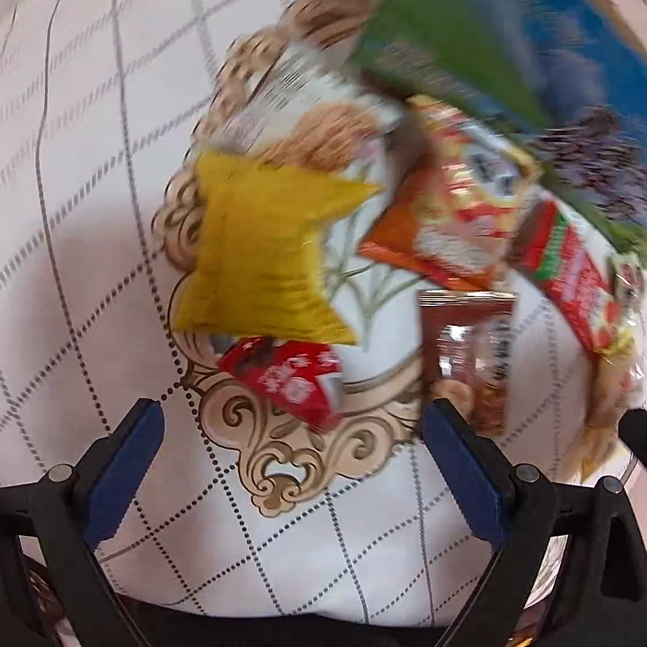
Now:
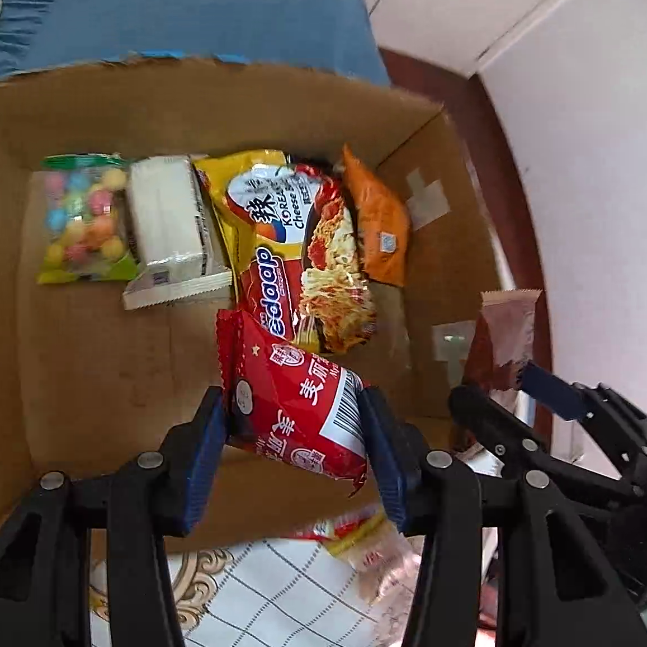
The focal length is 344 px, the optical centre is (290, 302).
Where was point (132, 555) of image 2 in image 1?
on the gripper
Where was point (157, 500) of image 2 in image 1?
on the gripper
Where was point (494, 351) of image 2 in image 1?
moved
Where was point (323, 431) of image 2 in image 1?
moved
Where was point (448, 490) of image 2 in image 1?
on the gripper
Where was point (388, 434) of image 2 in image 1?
on the gripper
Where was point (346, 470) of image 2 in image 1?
on the gripper
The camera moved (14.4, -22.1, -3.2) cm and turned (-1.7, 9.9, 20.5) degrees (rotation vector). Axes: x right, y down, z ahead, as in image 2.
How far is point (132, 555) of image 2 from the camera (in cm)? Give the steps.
In image 1: it moves with the camera, so can't triangulate
Estimated depth ≈ 4.4 cm
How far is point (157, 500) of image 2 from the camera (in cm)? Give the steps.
In image 1: it moves with the camera, so can't triangulate
Estimated depth ≈ 6.3 cm
